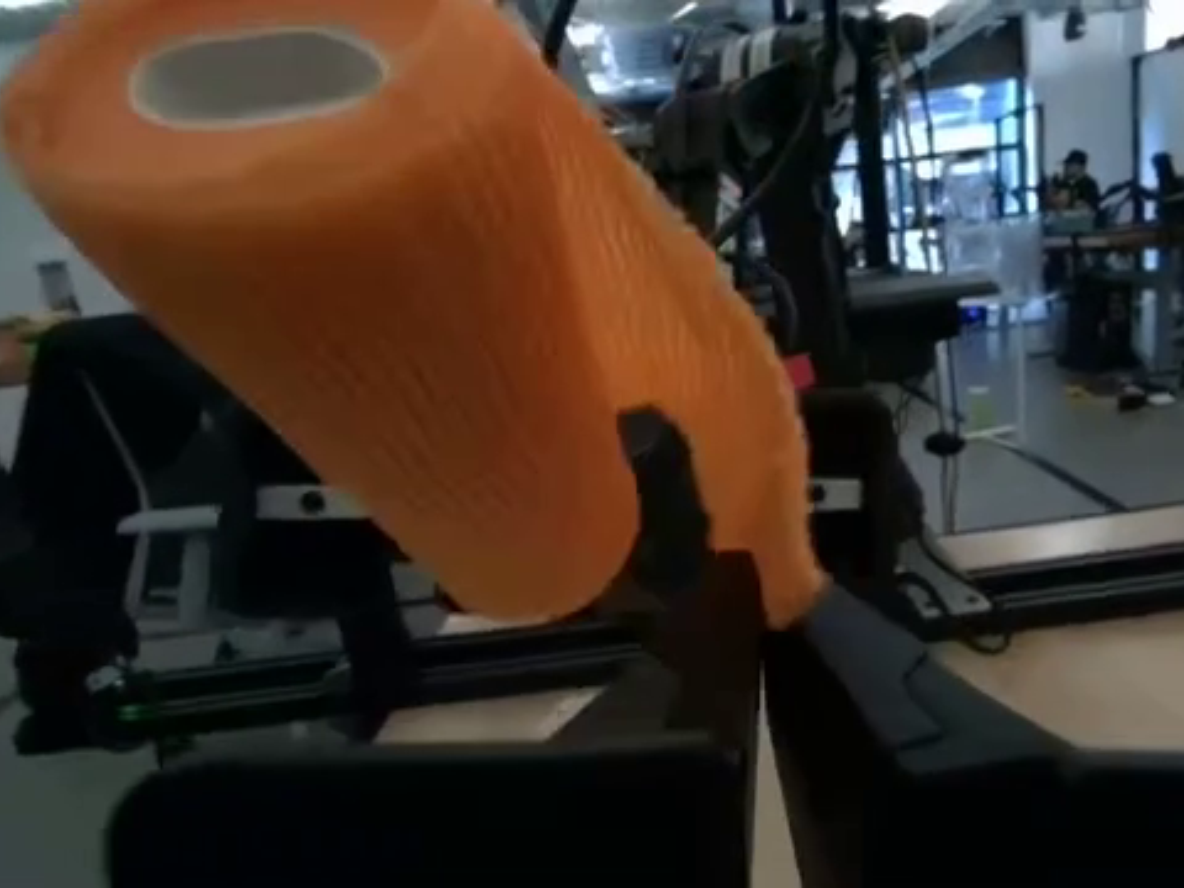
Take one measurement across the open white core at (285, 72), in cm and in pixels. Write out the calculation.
Real size ≈ 2.3 cm
Edge pixels: (129, 93), (379, 61)
Size in the image = √((379 - 129)² + (93 - 61)²) = 252 px
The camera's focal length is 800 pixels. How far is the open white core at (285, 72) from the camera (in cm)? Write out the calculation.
Distance from the camera = focal length × real size / size in the image = 800 × 2.3 / 252 = 7.3 cm
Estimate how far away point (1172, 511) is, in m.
0.720
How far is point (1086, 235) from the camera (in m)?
4.343
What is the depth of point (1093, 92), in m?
4.571
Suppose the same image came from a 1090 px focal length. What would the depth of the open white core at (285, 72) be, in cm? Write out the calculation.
Distance from the camera = focal length × real size / size in the image = 1090 × 2.3 / 252 = 9.9 cm
